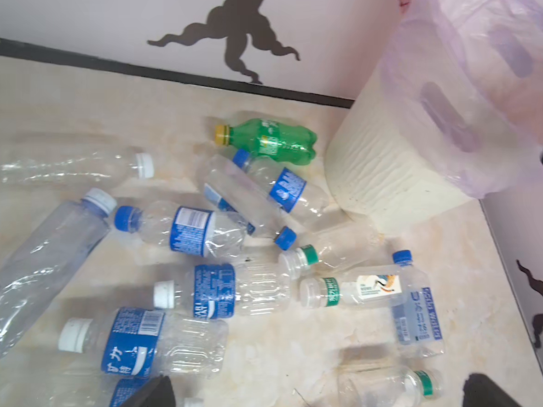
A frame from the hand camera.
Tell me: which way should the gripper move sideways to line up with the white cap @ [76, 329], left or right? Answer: left
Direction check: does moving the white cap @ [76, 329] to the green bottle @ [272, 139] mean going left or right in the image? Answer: right
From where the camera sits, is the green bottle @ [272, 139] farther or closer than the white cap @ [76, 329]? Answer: farther
